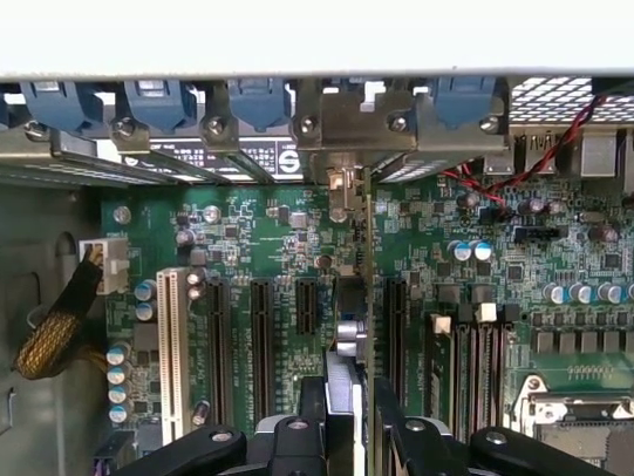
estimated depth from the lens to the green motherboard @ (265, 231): 214 mm
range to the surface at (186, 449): 93 mm
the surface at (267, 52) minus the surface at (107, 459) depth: -136 mm
